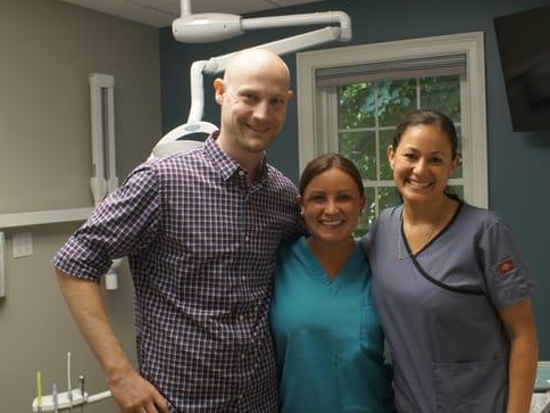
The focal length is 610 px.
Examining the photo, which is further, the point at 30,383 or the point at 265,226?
the point at 30,383

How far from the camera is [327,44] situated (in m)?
3.42

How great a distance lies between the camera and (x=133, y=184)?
1344 millimetres

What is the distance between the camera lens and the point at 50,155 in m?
3.22

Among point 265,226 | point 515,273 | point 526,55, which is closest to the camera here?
point 515,273

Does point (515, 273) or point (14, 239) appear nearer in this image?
point (515, 273)

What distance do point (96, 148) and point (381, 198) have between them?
162 centimetres

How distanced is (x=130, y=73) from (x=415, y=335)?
2904 millimetres

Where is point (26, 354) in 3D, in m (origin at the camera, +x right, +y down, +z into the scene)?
(-1.23, 0.73, 3.09)

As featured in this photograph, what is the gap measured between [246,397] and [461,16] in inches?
94.0

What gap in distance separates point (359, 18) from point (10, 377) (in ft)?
8.37

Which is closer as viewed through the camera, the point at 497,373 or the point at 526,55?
the point at 497,373

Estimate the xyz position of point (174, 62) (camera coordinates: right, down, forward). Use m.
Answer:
(-0.64, -0.92, 3.92)

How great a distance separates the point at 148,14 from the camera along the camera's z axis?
3.55 metres

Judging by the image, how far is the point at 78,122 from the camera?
3.37 metres

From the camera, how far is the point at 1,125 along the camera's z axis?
297cm

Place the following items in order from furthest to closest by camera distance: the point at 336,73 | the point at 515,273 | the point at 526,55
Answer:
the point at 336,73
the point at 526,55
the point at 515,273

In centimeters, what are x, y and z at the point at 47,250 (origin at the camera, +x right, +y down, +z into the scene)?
(-117, 23, 320)

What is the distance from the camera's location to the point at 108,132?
3459 millimetres

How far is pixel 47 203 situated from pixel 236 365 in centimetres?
214

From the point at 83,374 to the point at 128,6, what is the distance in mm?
2033

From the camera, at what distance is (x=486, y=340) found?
1256 mm

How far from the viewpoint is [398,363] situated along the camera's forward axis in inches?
53.4
